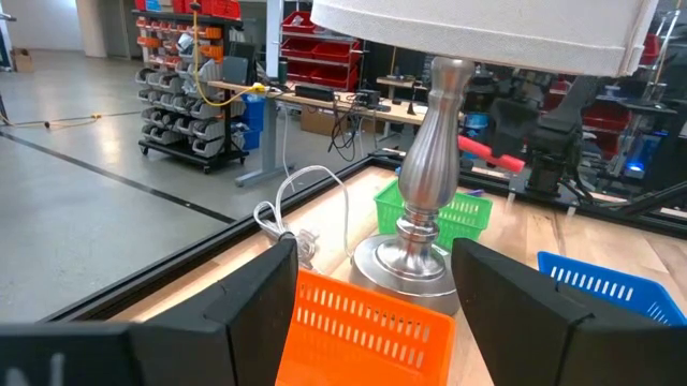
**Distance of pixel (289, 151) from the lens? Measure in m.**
approx. 3.176 metres

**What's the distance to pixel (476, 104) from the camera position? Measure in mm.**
approx. 508 millimetres

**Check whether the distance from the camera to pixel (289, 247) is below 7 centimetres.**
no

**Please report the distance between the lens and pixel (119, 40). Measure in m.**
approx. 4.989 metres

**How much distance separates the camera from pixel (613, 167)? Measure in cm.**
approx. 350.2 centimetres

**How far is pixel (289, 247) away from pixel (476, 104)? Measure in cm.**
approx. 48.3 centimetres

